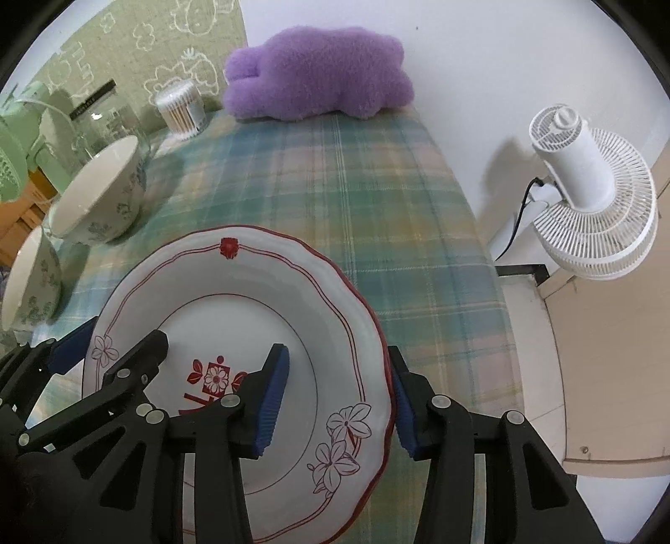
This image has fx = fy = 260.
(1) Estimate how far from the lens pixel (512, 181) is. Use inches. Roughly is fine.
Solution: 18
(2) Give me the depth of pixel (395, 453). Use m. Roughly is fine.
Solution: 0.12
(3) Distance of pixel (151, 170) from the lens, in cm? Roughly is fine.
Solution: 24
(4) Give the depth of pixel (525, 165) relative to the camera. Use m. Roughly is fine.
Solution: 0.40
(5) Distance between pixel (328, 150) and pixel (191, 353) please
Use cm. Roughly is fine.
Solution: 21
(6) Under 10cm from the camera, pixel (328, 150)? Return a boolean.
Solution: False
